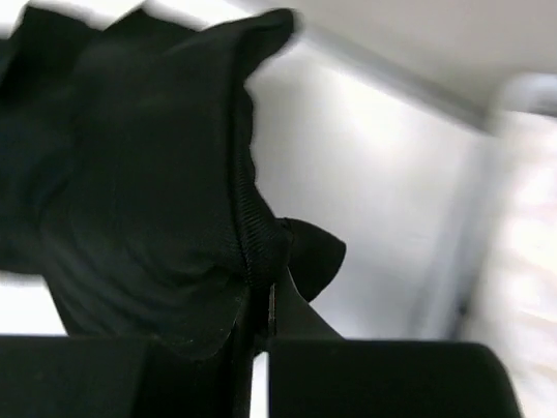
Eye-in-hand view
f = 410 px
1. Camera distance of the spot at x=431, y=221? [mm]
The camera is 456 millimetres from the spot at x=431, y=221.
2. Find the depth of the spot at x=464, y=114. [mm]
I'd say 474 millimetres.
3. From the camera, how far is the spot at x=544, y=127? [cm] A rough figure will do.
It's 33 centimetres away.
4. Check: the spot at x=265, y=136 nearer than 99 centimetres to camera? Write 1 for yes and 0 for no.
1
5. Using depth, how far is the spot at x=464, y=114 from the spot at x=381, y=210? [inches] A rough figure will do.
Somewhere around 6 inches.
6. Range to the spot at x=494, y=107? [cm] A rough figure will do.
I'd say 45 centimetres.
